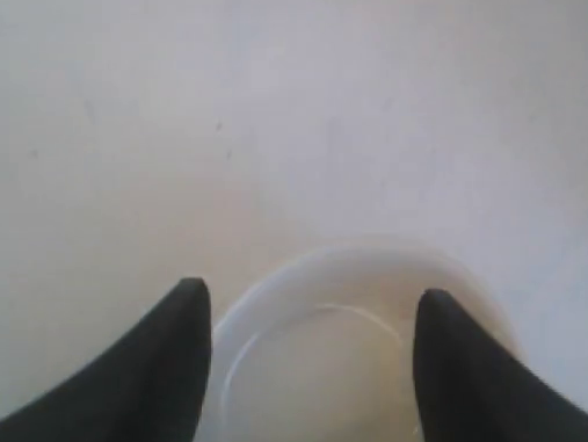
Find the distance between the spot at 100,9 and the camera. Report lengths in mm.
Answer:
225 mm.
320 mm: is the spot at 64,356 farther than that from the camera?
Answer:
no
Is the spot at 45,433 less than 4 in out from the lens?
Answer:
yes
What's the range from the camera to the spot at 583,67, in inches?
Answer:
Roughly 11.3 in from the viewpoint.
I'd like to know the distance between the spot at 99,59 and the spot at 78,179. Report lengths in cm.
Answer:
Around 4.7 cm.
